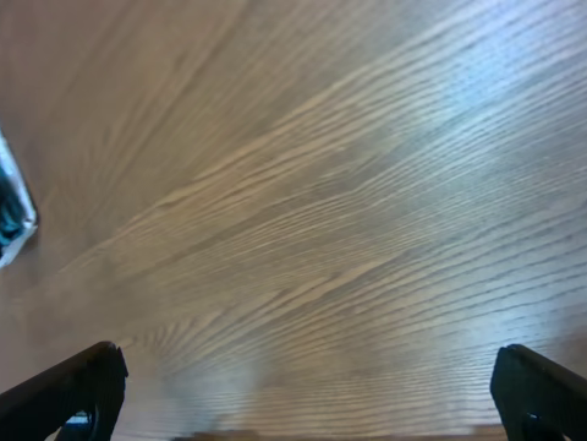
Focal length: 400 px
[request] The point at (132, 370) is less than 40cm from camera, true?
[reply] no
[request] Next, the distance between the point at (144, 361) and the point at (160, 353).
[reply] 5.9cm
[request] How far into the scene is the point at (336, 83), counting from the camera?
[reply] 34.7cm
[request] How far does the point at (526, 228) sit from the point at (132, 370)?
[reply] 68.1cm
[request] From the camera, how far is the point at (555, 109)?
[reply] 26.5cm
